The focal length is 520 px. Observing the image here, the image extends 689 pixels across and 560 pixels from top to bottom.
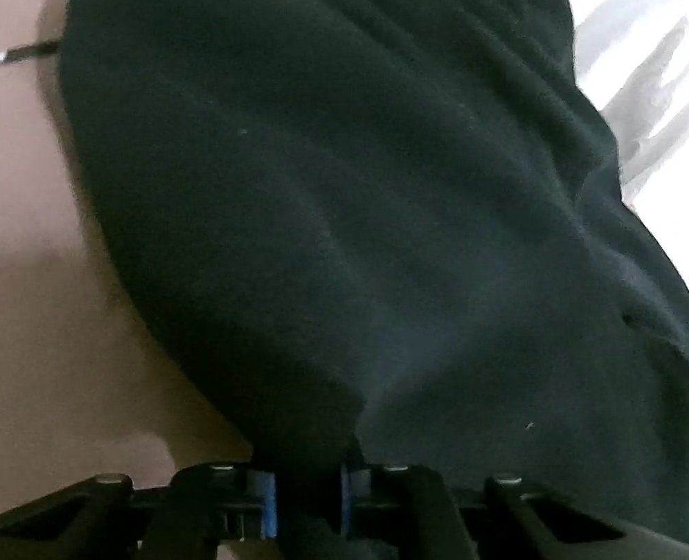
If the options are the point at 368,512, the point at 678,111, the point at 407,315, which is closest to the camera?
the point at 368,512

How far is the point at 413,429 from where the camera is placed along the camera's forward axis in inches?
6.94

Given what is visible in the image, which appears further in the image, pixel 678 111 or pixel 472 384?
pixel 678 111

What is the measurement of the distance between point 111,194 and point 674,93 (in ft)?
2.696

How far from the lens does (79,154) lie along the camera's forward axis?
6.66 inches

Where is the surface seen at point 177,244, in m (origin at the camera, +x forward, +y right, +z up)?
(0.150, -0.050, 0.011)

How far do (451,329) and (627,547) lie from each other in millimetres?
138

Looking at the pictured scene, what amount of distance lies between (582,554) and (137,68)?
0.194 m

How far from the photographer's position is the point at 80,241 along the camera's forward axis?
0.166 metres

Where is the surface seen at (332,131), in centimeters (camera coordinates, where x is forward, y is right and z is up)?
(20.0, -0.4, 5.9)

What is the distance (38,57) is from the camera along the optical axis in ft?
0.604

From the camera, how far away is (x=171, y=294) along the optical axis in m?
0.149

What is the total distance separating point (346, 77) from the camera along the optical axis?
20.5 centimetres

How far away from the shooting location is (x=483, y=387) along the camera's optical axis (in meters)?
0.198

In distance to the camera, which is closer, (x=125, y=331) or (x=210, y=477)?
(x=210, y=477)

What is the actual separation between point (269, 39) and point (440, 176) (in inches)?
3.65

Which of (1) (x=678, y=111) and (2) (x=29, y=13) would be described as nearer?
(2) (x=29, y=13)

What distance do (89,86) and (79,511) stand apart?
0.151m

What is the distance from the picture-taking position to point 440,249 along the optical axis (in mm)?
210

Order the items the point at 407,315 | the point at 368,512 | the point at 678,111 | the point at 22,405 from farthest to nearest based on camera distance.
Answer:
the point at 678,111 > the point at 407,315 > the point at 22,405 > the point at 368,512

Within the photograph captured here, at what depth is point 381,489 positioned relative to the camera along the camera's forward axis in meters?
0.100

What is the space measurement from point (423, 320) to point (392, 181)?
0.058 metres

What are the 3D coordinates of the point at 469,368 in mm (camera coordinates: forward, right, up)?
(197, 49, -34)
